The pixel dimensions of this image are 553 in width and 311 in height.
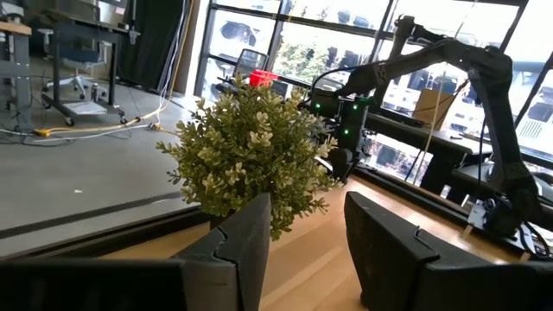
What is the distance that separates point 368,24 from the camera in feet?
9.155

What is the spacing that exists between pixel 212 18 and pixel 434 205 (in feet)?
12.107

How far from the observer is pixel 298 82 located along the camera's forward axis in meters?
3.201

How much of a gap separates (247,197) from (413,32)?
1.000m

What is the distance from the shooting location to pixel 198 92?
3702 mm

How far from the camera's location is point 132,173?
1.846m

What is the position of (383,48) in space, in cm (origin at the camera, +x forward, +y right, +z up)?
(273.9, 102.5, 107.9)

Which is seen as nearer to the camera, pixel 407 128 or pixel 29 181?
pixel 407 128

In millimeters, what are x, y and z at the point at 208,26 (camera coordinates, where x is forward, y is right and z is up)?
(3512, -889, 1667)

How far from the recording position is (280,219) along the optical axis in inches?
10.61

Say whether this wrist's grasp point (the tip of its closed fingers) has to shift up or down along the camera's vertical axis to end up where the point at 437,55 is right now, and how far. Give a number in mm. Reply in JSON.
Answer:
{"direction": "up", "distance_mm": 229}

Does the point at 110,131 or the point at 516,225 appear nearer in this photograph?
the point at 516,225

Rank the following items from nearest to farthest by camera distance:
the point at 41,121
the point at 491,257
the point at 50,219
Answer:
the point at 491,257, the point at 50,219, the point at 41,121

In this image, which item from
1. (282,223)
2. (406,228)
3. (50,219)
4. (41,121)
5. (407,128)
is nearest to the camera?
(406,228)

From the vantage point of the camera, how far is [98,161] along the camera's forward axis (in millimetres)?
1864

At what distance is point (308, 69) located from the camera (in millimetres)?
3138

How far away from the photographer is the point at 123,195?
1581mm

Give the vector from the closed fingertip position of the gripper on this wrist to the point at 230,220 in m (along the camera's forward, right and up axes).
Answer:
(-0.030, -0.024, 0.001)

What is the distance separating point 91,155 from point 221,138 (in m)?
2.032

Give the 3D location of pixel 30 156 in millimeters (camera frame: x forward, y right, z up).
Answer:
(1679, -1509, 9)

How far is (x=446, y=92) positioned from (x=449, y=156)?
282mm

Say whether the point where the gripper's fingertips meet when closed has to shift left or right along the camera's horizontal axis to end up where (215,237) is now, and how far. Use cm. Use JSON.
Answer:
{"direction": "left", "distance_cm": 2.6}

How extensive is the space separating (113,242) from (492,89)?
2.274 ft

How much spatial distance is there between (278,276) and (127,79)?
3.509 m

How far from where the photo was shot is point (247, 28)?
339.8 cm

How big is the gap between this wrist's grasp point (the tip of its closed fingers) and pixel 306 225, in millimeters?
382

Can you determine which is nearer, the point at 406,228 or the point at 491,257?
the point at 406,228
